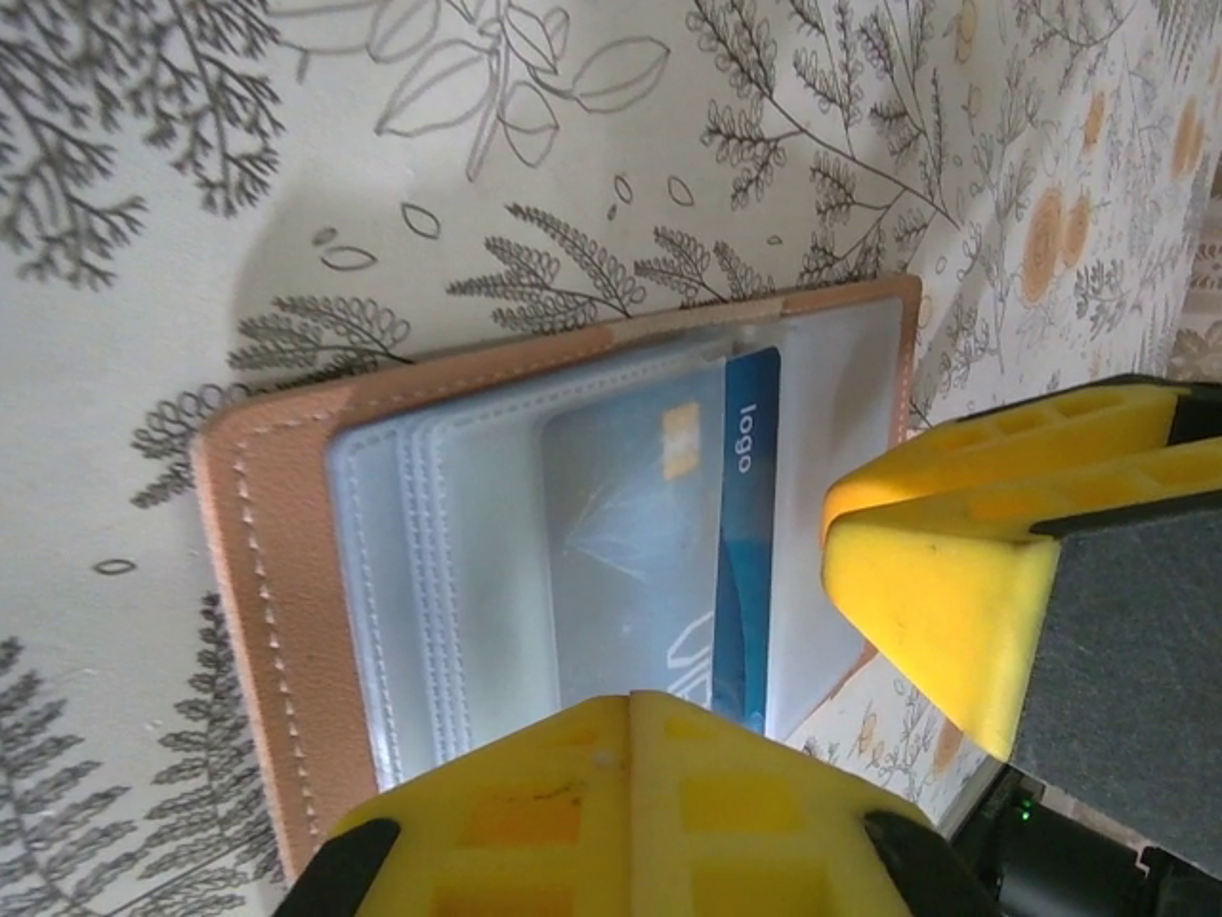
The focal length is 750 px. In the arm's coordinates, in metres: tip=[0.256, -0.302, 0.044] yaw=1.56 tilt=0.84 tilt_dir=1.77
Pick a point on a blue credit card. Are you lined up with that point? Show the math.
Blue credit card: at (753, 373)
Going straight down, the gripper lands at: (523, 671)
Offset right in the picture: about 0.058 m
Offset up in the picture: about 0.035 m
Picture right, in the arm's axes = (cos(yaw), sin(yaw)) = (cos(1.56), sin(1.56)) = (0.011, 1.000)
Picture up, in the arm's axes = (-sin(yaw), cos(yaw)) = (-1.000, 0.011)
Move = offset right * picture right + offset up * picture up = 0.058 * (0.011, 1.000) + 0.035 * (-1.000, 0.011) = (-0.034, 0.058) m
Target = tip + move = (0.256, -0.302) + (-0.034, 0.058) = (0.222, -0.244) m
Length of the move = sqrt((-0.034)^2 + 0.058^2) = 0.067 m
Lined up (within 0.02 m)? 0.067 >= 0.02, so no
